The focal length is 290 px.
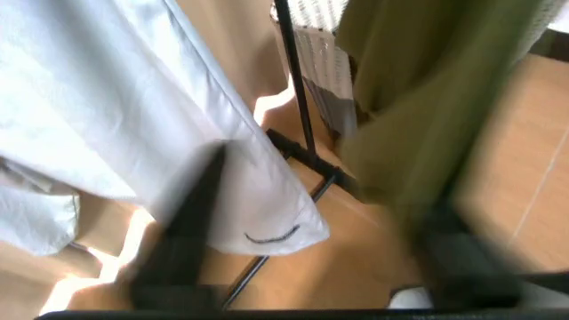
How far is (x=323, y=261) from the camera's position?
2.304ft

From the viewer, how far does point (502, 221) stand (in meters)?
0.649

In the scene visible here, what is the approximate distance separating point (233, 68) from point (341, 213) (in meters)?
0.490

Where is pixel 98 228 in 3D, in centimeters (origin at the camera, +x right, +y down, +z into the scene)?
(-44.2, 16.5, 70.0)

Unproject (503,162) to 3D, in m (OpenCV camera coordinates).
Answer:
(0.571, 0.005, 0.720)

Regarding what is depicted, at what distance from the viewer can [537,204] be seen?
65.2 centimetres

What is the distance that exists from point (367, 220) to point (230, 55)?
0.563 metres

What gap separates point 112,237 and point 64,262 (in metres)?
0.109

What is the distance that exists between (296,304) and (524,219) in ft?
1.813

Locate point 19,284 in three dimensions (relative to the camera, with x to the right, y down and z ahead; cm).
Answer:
(-57.8, 27.6, 63.8)

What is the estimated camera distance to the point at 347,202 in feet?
2.585

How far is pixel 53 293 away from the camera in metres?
0.709

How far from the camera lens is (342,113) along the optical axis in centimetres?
66.3

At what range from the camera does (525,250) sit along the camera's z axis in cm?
60.2

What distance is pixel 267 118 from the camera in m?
0.963

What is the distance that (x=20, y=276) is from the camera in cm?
63.0

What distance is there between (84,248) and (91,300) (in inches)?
6.03

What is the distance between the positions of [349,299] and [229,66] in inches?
25.32
